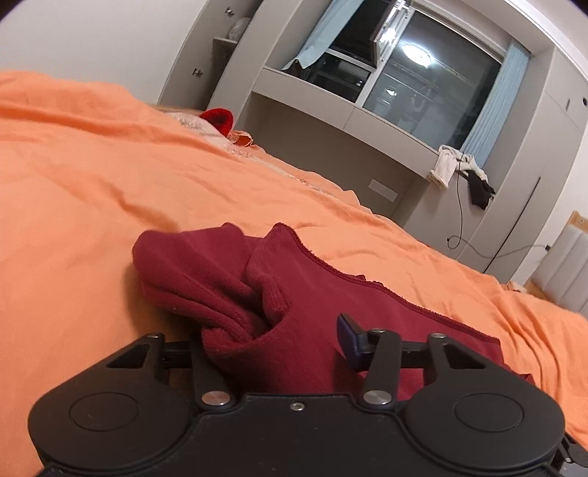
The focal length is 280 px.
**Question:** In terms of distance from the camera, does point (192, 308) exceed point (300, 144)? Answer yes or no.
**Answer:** no

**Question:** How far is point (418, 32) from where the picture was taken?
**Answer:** 1.83 m

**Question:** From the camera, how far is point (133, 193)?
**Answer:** 0.23 m

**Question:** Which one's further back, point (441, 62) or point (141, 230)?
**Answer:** point (441, 62)

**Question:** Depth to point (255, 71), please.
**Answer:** 1.58 m

